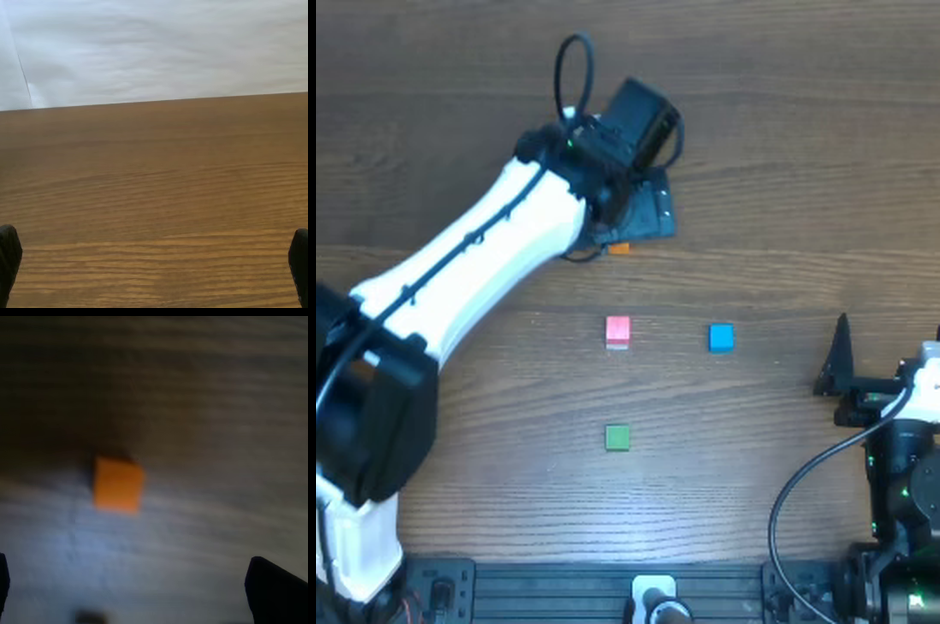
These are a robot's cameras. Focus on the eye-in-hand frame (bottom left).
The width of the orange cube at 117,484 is 1.1 in.
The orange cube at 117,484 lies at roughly 6.2 in from the camera.
